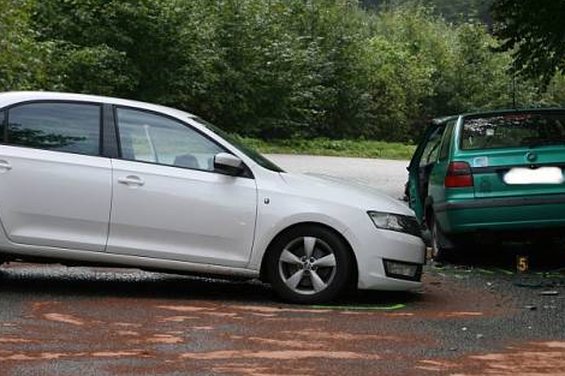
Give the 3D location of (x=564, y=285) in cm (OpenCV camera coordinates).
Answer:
(259, 90, 1286)

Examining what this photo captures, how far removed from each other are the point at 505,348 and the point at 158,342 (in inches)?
88.3

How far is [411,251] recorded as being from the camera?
439 inches

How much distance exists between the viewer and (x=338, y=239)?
11.0 metres

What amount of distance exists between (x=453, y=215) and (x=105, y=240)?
4180 mm

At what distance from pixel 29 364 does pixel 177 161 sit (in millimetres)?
3293

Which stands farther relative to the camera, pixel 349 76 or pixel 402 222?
pixel 349 76

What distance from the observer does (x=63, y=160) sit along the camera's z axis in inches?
427

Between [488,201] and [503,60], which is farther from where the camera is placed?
[503,60]

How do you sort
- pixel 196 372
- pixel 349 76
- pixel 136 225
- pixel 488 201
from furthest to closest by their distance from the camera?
pixel 349 76
pixel 488 201
pixel 136 225
pixel 196 372

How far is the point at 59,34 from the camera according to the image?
1531 inches

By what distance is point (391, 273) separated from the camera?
11.1m

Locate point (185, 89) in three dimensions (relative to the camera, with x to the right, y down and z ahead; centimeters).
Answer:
(-293, -298, 4190)

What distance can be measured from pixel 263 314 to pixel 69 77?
28256mm

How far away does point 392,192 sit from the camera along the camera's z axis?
25228 mm

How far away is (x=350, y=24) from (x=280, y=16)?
4202mm

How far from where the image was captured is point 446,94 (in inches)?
2239

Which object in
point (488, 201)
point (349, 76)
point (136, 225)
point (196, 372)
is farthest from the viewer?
point (349, 76)

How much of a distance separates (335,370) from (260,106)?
127 ft

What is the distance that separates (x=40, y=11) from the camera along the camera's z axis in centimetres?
3837

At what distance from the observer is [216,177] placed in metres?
10.9

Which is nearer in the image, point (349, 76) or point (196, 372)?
point (196, 372)

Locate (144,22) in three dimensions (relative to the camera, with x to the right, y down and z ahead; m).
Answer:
(-3.95, -4.76, 39.74)
